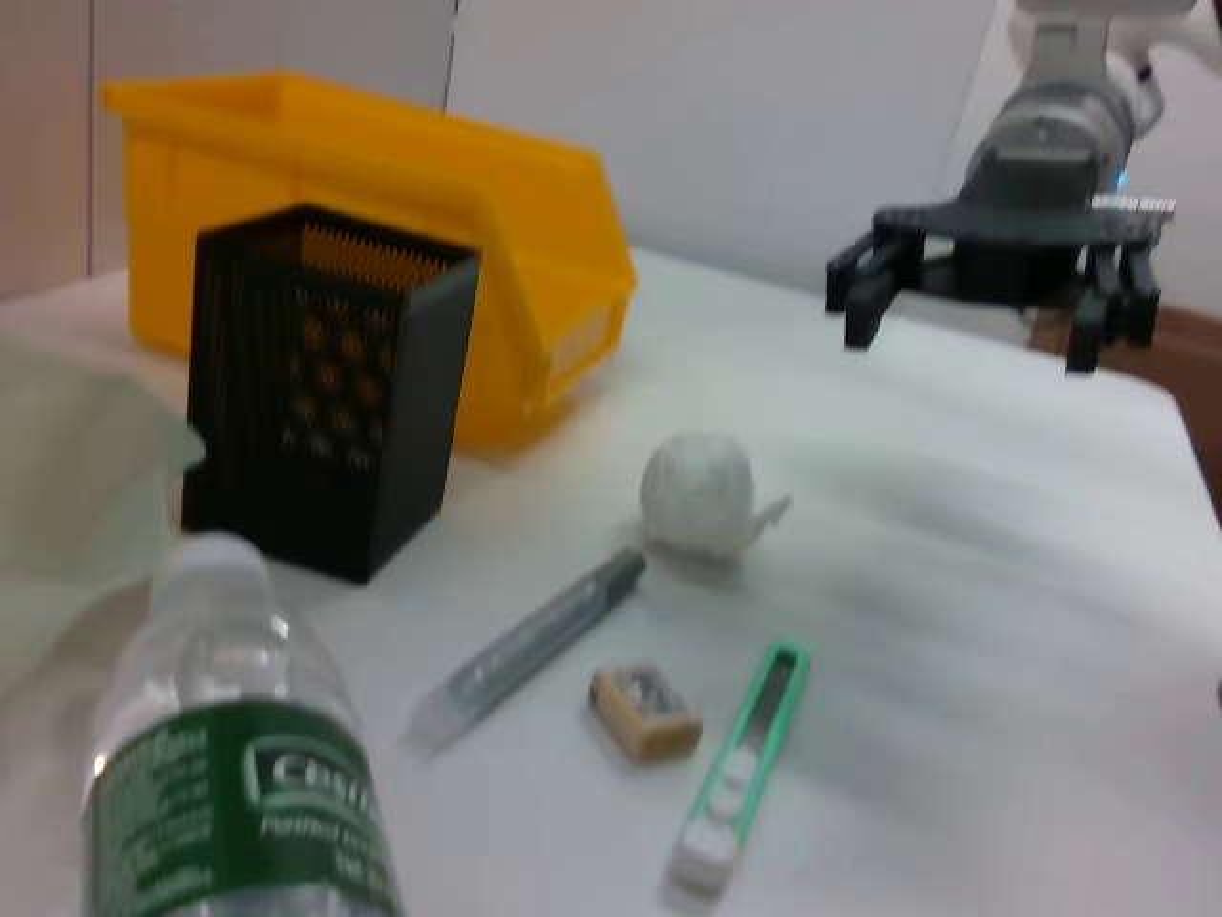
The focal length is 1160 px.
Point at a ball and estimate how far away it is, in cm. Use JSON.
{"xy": [695, 490], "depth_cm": 44.5}
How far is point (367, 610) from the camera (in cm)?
39.0
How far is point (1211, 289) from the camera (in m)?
2.501
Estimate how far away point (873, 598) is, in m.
0.464
